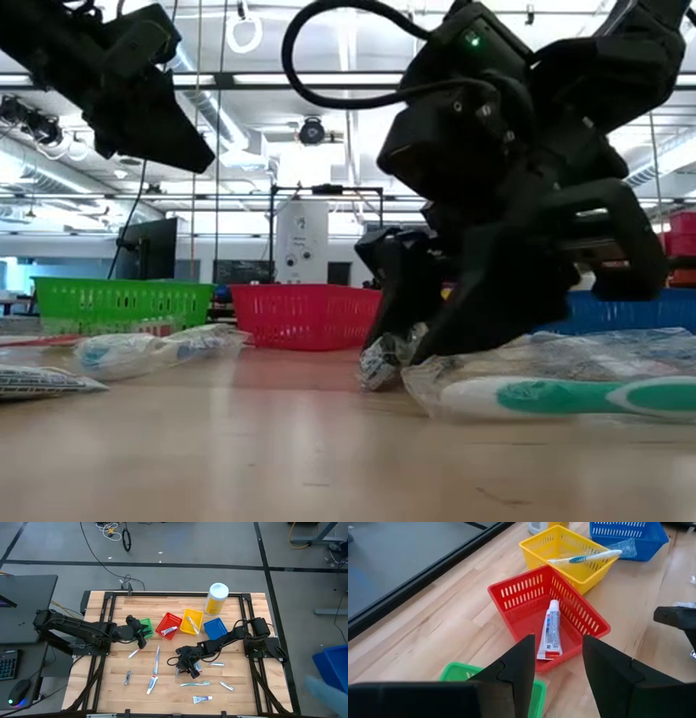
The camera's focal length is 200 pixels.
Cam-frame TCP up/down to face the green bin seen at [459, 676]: Down.
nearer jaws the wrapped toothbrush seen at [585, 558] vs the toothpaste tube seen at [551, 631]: The toothpaste tube.
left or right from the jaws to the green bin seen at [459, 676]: Left.
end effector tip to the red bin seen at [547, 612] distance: 19.5 cm.
